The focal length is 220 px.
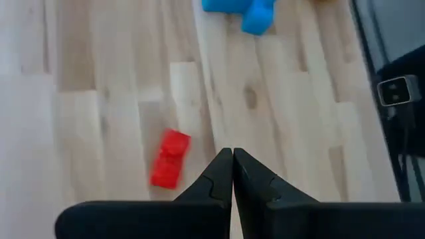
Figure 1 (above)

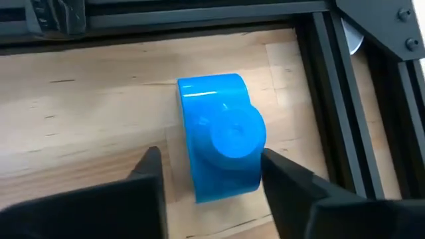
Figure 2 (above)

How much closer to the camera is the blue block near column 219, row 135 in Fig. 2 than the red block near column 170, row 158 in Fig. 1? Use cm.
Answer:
16.3 cm
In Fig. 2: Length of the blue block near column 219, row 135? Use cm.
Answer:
5.8 cm
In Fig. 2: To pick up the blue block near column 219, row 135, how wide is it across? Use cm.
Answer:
3.2 cm
